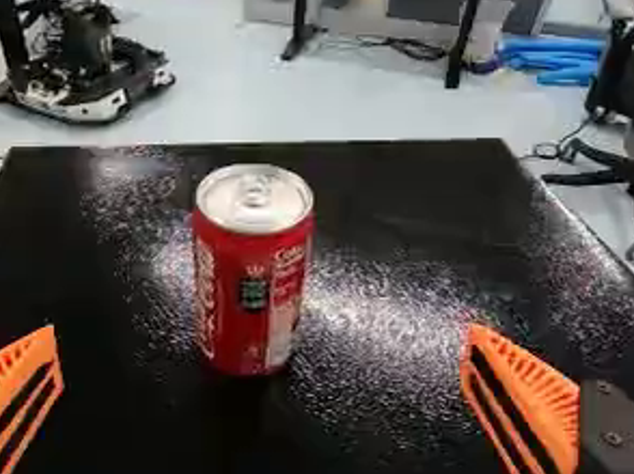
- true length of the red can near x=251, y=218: 0.112 m.
